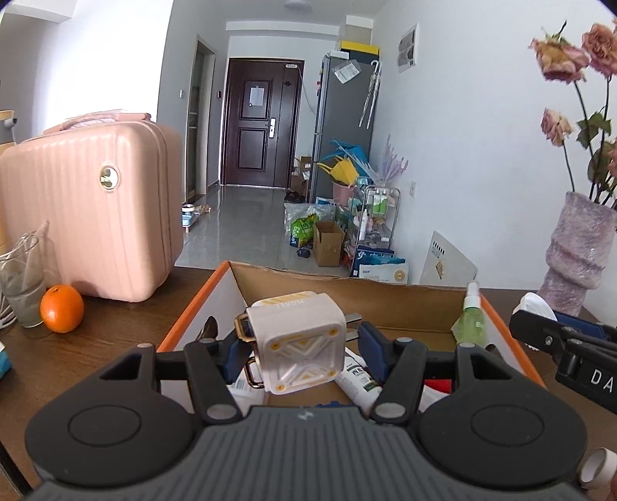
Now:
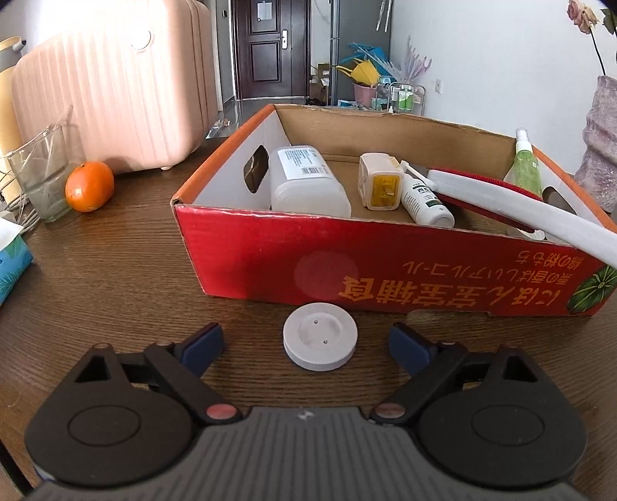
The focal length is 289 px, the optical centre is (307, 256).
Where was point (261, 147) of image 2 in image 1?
[211, 317]
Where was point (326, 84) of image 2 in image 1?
[307, 178]
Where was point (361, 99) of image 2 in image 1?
[338, 197]
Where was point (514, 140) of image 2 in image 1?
[463, 293]
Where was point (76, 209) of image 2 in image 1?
[49, 327]
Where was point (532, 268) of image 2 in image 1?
hidden
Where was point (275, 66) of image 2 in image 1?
[261, 154]
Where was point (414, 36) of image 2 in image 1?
[393, 135]
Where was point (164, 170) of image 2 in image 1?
[129, 303]
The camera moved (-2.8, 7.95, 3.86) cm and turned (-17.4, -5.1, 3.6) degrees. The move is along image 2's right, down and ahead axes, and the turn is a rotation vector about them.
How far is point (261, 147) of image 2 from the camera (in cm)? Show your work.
Match in image 1: (211, 317)
Lens distortion: too large to triangulate
Depth ≈ 24.7 cm
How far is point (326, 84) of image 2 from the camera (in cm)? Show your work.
Match in image 1: (307, 178)
Lens distortion: too large to triangulate
Depth ≈ 295.7 cm
